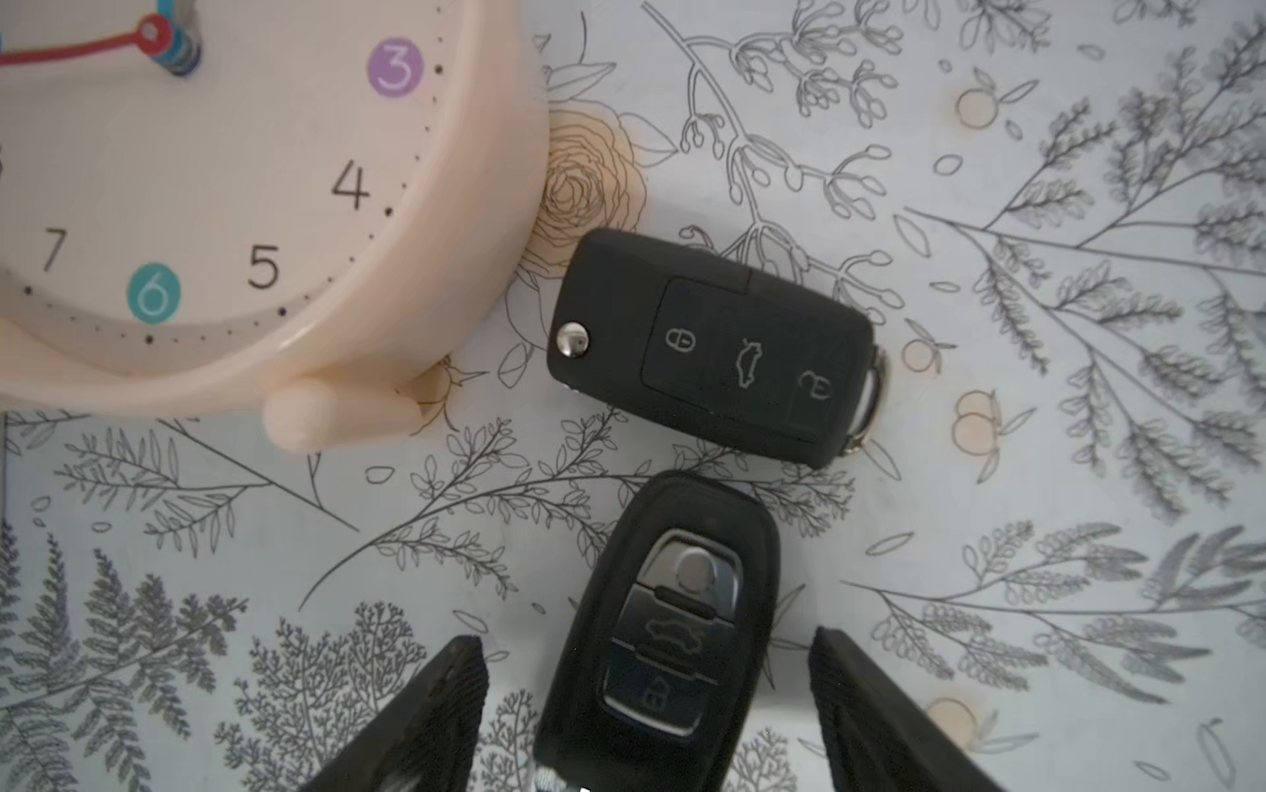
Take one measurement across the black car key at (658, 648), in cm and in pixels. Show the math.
Physical span ≈ 3.8 cm
Edges: (573, 620), (756, 680)
Span in pixels = √((756 − 573)² + (680 − 620)²) = 193 px
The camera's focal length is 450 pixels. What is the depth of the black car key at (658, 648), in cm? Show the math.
Distance from the camera = focal length × physical span ÷ span in pixels = 450 × 3.8 ÷ 193 = 8.9 cm
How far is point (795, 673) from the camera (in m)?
0.086
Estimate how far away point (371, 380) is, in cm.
8.7
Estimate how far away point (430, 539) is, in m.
0.106
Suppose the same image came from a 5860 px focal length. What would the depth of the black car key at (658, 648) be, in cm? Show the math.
Distance from the camera = focal length × physical span ÷ span in pixels = 5860 × 3.8 ÷ 193 = 115.4 cm
